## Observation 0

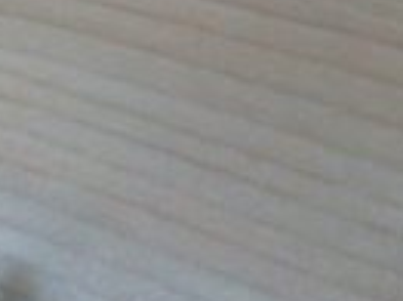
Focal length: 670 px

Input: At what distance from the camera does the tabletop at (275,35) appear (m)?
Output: The distance from the camera to the tabletop at (275,35) is 0.131 meters.
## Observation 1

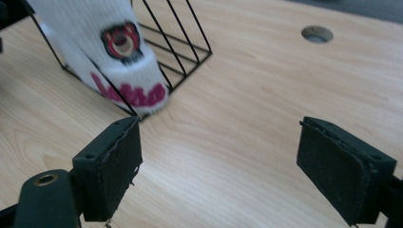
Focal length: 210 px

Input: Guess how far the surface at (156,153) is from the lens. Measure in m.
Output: Along the camera's viewing axis, the surface at (156,153) is 0.238 meters out.
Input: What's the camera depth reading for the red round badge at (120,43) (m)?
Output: The depth of the red round badge at (120,43) is 0.210 meters.
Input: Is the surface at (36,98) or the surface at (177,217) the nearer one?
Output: Depth-wise, of the surface at (36,98) and the surface at (177,217), the nearer is the surface at (177,217).
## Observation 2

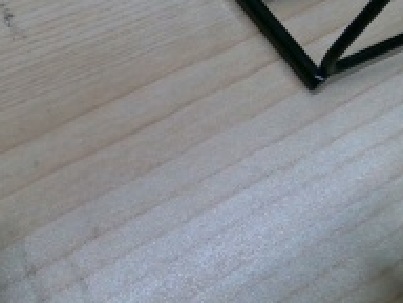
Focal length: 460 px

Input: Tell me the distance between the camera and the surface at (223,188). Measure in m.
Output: From where the picture was taken, the surface at (223,188) is about 0.106 meters away.
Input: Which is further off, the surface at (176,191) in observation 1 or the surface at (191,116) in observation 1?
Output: For the surface at (176,191) in observation 1 versus the surface at (191,116) in observation 1, the deeper object is the surface at (191,116) in observation 1.
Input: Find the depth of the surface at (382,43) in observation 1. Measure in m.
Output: The depth of the surface at (382,43) in observation 1 is 0.316 meters.
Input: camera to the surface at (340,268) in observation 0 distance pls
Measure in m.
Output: The camera sees the surface at (340,268) in observation 0 at a depth of 0.108 meters.
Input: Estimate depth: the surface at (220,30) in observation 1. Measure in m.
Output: The surface at (220,30) in observation 1 sits 0.366 meters from the camera.
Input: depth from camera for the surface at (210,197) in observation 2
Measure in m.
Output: The range from the camera to the surface at (210,197) in observation 2 is 0.104 meters.
